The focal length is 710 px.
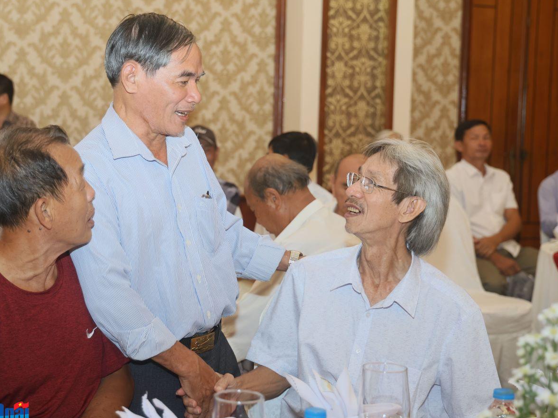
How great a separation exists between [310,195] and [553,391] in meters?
2.40

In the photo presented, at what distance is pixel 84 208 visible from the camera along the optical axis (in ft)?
5.82

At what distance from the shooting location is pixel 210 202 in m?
2.18

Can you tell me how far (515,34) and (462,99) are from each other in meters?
1.00

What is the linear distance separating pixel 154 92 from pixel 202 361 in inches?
30.6

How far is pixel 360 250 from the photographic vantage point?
6.91 ft

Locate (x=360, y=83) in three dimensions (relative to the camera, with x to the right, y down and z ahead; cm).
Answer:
(72, -111, 625)

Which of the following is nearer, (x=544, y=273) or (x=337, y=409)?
(x=337, y=409)

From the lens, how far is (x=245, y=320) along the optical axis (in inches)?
132

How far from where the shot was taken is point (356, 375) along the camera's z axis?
73.5 inches

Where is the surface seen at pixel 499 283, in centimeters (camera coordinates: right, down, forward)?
(171, 58, 551)

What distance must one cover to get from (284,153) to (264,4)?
8.21 ft

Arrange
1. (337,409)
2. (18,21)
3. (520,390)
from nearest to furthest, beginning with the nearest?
(520,390) → (337,409) → (18,21)

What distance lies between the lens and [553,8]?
7.49 metres

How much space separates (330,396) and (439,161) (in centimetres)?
97

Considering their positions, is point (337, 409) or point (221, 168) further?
point (221, 168)

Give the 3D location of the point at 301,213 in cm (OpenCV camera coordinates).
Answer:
(10, 2, 328)

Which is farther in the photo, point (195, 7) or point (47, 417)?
point (195, 7)

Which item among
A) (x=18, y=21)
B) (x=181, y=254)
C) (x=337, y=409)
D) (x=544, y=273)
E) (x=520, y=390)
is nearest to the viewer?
(x=520, y=390)

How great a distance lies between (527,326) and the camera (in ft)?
13.8

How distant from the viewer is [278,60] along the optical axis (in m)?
6.46

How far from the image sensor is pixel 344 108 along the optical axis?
245 inches

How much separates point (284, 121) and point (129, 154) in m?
4.55
